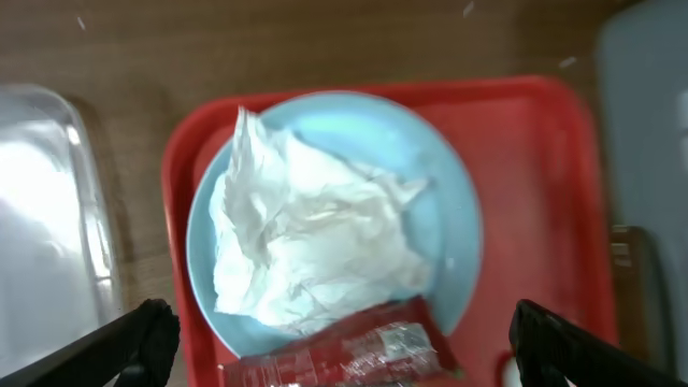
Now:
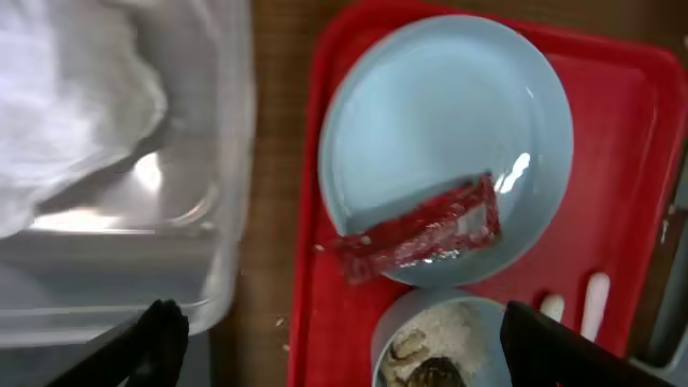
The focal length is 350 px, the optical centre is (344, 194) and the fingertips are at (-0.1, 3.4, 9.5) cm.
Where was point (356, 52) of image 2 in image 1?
[213, 150]
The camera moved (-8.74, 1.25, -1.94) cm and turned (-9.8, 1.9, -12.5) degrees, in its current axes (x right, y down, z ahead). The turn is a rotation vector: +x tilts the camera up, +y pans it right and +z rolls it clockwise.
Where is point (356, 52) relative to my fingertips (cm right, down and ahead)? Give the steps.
In image 1: (213, 150)
Lens distortion: small
Without the rotation = (213, 150) rotated by (9.8, -1.9, 12.5) degrees = (214, 56)
Parallax in x = 214 - 356 = -142 px
Pixels from centre = 214 - 344 = -130 px
Depth = (focal length * move right - pixels from centre * move ahead) / parallax = (350 * (-8.74) - (-130) * (-1.94)) / (-142) = (-3059 - 252.2) / (-142) = -3311.2 / (-142) = 23.3 cm
Right of the camera = (x - centre x) * depth / focal length = (356 - 344) * 23.3 / 350 = 0.8 cm
Down from the camera = (y - centre y) * depth / focal length = (52 - 194) * 23.3 / 350 = -9.5 cm
From the fingertips = (right, down, depth) - fingertips = (0.8, -9.5, 23.3) - (-0.1, 3.4, 9.5) = (0.9, -12.9, 13.8) cm
Would the fingertips close on that exact spot? no
